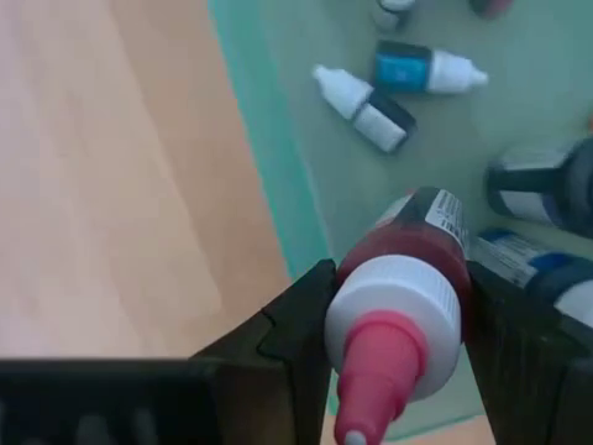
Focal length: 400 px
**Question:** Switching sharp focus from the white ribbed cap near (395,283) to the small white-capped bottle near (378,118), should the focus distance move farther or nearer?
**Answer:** farther

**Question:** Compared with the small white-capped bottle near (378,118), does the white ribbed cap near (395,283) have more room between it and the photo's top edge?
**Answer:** yes

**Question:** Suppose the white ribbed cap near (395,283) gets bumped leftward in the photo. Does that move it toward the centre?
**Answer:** yes

